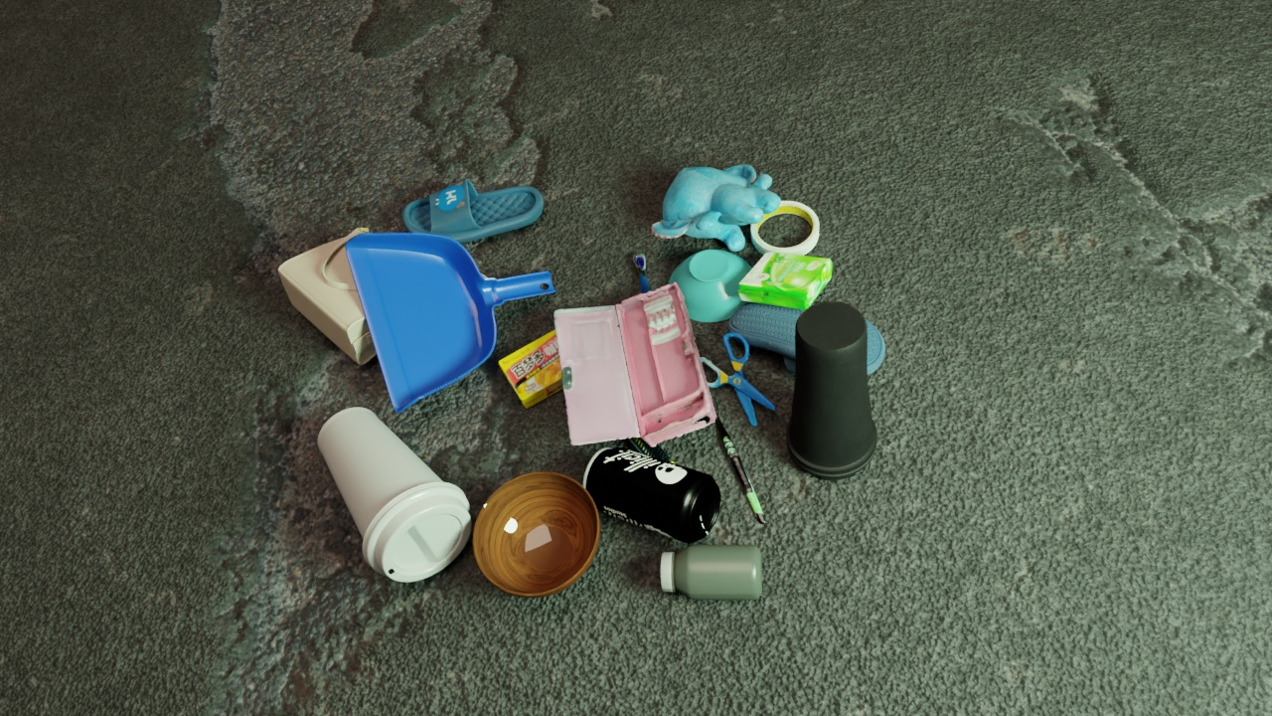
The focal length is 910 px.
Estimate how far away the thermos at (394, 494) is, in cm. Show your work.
Opposite edges: (359, 407), (429, 578)
Actual size across the view ~ 22.2 cm
Size in pixels = sqrt((429 - 359)**2 + (578 - 407)**2) = 185 px
Distance = focal length * actual size / size in pixels = 910 * 22.2 / 185 = 109.2 cm
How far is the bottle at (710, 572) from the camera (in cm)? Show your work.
Opposite edges: (659, 571), (762, 573)
Actual size across the view ~ 11.3 cm
Size in pixels = sqrt((762 - 659)**2 + (573 - 571)**2) = 103 px
Distance = focal length * actual size / size in pixels = 910 * 11.3 / 103 = 99.8 cm
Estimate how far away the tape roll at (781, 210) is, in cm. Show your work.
Opposite edges: (750, 227), (820, 227)
Actual size across the view ~ 9.7 cm
Size in pixels = 820 - 750 = 70 px
Distance = focal length * actual size / size in pixels = 910 * 9.7 / 70 = 126.1 cm
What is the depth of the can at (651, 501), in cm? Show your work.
Opposite edges: (586, 467), (717, 514)
Actual size across the view ~ 16.0 cm
Size in pixels = sqrt((717 - 586)**2 + (514 - 467)**2) = 139 px
Distance = focal length * actual size / size in pixels = 910 * 16.0 / 139 = 104.7 cm
